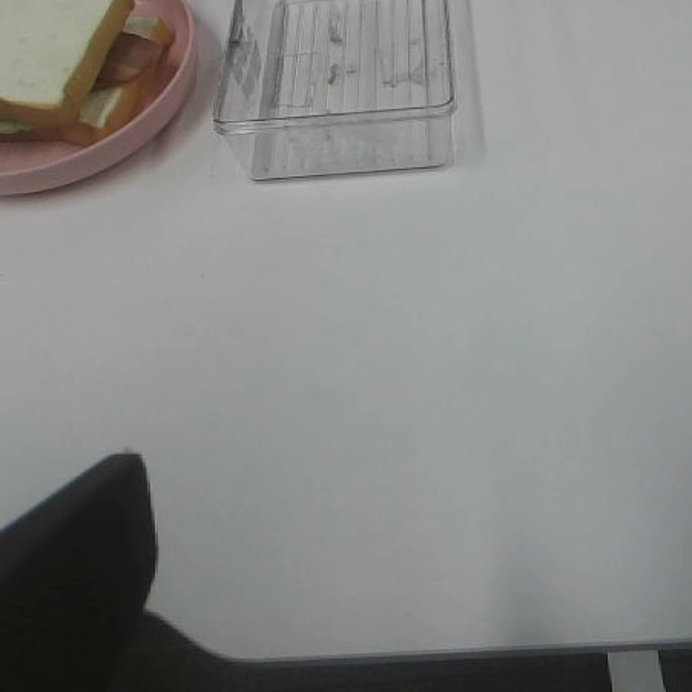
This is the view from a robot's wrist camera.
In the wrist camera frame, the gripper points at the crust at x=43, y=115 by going up.
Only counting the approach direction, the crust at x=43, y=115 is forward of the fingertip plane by 35 cm.
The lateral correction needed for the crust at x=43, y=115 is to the left.
